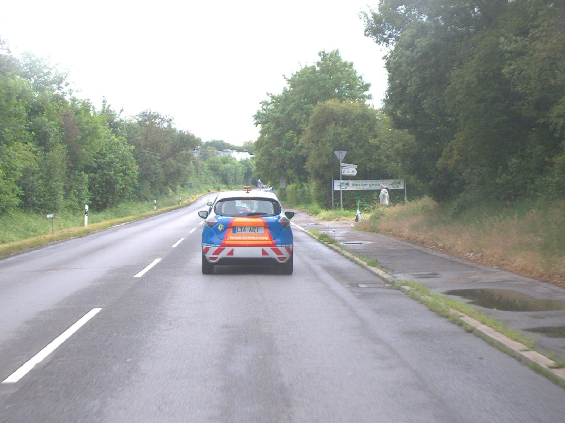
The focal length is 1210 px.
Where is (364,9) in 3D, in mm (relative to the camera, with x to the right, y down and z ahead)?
(2565, -6248, 37691)

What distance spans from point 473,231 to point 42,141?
34915mm

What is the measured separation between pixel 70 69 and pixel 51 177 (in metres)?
12.5

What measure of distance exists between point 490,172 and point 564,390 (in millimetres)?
23152

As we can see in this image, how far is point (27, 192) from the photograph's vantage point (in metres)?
56.1

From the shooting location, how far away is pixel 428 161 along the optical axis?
37.1m

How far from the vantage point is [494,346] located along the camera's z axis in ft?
39.5

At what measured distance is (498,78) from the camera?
2728cm

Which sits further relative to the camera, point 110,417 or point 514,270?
point 514,270

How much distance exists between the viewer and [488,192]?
3257 centimetres

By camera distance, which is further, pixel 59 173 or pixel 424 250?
pixel 59 173

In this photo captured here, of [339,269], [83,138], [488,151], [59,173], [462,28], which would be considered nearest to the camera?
[339,269]

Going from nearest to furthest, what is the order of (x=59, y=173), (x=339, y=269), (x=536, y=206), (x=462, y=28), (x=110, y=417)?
(x=110, y=417)
(x=339, y=269)
(x=536, y=206)
(x=462, y=28)
(x=59, y=173)

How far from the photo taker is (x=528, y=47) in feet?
81.7

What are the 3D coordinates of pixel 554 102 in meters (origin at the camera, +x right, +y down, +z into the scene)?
(6.32, -2.53, 28.22)

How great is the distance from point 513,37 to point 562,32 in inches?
211

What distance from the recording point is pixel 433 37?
32.0 metres

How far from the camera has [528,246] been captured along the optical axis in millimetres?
21789

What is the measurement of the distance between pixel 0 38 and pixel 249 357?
2584 cm

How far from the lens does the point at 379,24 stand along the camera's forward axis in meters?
37.7

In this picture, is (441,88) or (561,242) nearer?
(561,242)

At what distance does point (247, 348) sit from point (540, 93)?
16.5 metres

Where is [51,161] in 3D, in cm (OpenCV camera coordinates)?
(-1154, -247, 6030)
